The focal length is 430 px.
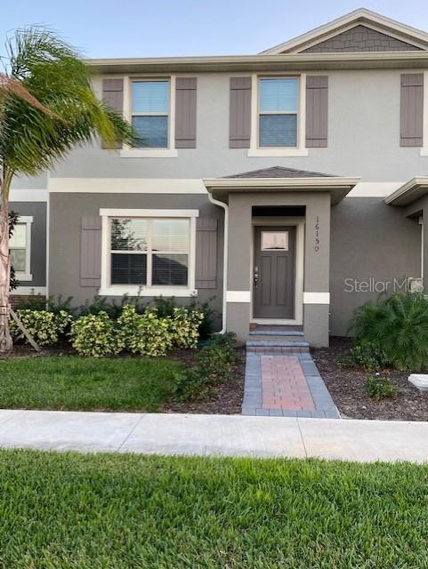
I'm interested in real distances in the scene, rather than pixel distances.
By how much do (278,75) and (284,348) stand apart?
5.81 meters

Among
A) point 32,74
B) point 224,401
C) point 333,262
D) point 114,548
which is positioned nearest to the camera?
point 114,548

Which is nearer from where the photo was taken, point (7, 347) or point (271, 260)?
point (7, 347)

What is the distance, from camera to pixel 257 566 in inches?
83.6

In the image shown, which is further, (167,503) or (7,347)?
(7,347)

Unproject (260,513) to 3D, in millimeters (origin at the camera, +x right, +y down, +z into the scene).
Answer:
(282, 1396, 2592)

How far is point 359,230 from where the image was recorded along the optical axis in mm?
9109

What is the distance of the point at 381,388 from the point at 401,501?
261cm

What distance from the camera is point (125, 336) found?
7723 millimetres

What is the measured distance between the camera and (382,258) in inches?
357

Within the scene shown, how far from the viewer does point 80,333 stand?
25.2 ft

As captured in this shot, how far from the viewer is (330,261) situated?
9.22m

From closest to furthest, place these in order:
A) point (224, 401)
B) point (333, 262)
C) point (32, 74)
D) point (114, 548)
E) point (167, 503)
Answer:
point (114, 548) < point (167, 503) < point (224, 401) < point (32, 74) < point (333, 262)

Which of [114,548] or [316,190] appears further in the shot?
[316,190]

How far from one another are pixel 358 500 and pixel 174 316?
5.89 meters

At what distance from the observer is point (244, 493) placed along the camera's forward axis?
2801 mm

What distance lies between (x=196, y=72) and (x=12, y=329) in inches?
259

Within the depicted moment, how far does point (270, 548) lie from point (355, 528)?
54 centimetres

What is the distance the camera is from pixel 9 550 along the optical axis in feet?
7.39

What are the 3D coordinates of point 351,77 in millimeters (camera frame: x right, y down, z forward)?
(2913, -4399, 9047)

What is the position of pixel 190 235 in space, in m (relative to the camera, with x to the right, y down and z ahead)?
(-0.51, -1.09, 9.38)

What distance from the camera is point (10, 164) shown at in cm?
699

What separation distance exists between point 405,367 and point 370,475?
3880 mm
